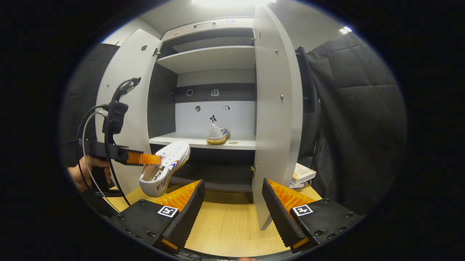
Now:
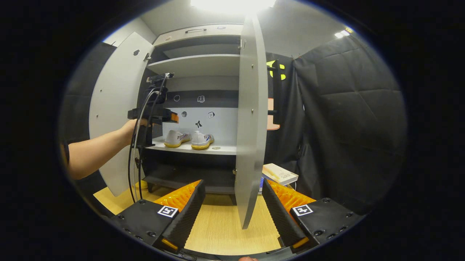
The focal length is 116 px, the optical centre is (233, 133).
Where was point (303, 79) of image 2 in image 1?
[317, 72]
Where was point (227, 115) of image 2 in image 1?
[243, 109]
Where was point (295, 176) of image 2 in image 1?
[313, 172]
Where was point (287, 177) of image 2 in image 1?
[305, 173]
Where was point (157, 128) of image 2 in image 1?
[170, 123]
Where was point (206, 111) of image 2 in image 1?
[221, 104]
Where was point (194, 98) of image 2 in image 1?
[208, 91]
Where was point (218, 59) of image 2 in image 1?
[231, 50]
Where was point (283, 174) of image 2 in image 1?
[301, 171]
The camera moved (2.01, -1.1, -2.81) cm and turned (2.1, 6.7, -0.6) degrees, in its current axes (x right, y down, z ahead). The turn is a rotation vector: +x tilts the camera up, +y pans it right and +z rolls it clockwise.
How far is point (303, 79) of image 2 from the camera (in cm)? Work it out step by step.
Same point in image 1: (317, 72)
Lens distortion: too large to triangulate
Depth by eye: about 81.1 cm
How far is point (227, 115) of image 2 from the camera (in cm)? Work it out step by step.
Same point in image 1: (243, 109)
Lens distortion: small
With the camera's turn undone = (243, 109) rotated by (-2.1, -6.7, 0.6) degrees = (230, 114)
Parallax in x = 230 - 227 = 3 px, too small to triangulate
Depth by eye: about 67.3 cm
